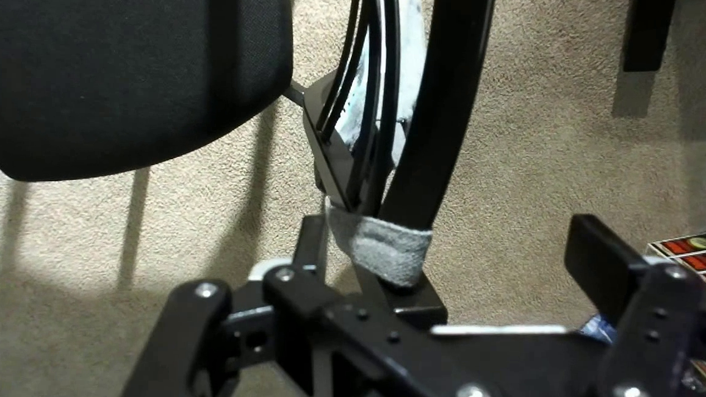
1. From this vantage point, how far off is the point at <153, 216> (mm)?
Around 1146 mm.
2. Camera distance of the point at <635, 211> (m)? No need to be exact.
Around 1.15 m.
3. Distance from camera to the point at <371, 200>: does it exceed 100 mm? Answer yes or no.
Yes.
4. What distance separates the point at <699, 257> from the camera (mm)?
Around 1085 mm.
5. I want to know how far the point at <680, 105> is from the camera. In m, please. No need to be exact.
Around 1.04 m.
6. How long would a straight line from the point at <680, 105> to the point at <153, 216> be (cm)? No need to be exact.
Around 131 cm.
